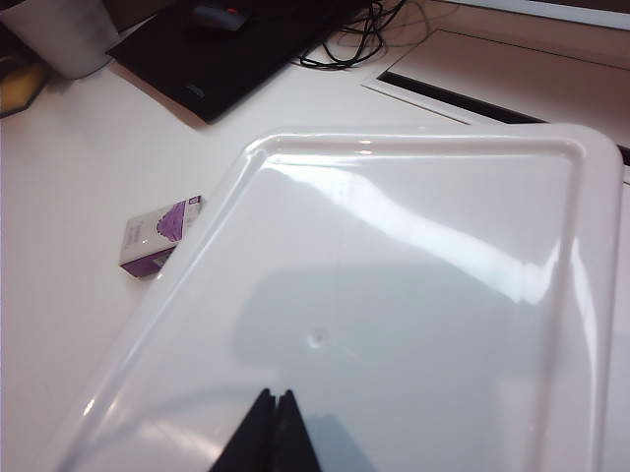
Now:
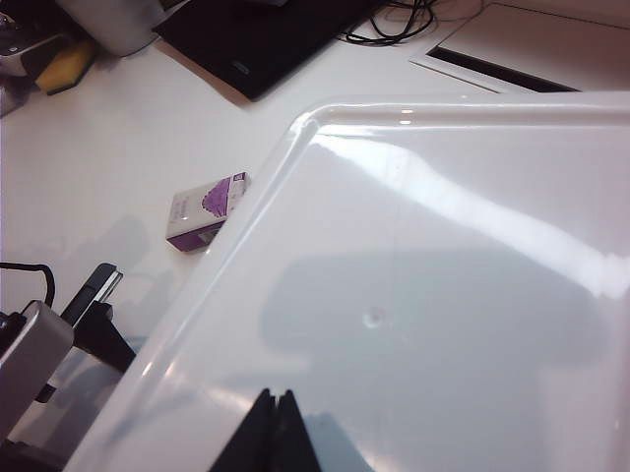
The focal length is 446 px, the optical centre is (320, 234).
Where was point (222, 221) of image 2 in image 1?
[175, 246]
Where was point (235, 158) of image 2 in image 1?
[190, 182]
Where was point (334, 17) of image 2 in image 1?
[287, 42]
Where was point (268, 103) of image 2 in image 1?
[224, 126]
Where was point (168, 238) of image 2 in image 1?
[122, 264]
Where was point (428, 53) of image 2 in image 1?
[378, 77]
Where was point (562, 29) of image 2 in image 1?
[501, 54]
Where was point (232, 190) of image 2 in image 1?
[188, 213]
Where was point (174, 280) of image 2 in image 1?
[128, 308]
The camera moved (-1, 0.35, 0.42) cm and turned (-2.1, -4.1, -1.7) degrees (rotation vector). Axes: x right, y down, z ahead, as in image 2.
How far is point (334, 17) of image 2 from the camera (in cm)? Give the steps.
In image 1: (287, 42)
Lens distortion: small
With the camera's turn undone = (287, 42) rotated by (2.1, 4.1, 1.7) degrees = (325, 22)
Parallax in x = 325 - 334 = -9 px, too small to triangulate
Depth ≈ 53.0 cm
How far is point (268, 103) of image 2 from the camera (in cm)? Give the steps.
In image 1: (224, 126)
Lens distortion: small
With the camera's turn undone = (224, 126) rotated by (2.1, 4.1, 1.7) degrees = (260, 108)
Parallax in x = 260 - 268 = -8 px, too small to triangulate
Depth ≈ 50.5 cm
